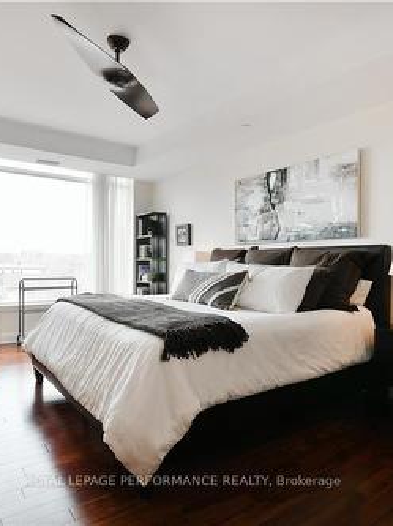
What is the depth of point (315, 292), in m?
2.88
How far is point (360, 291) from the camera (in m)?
3.08
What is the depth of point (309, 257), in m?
3.38
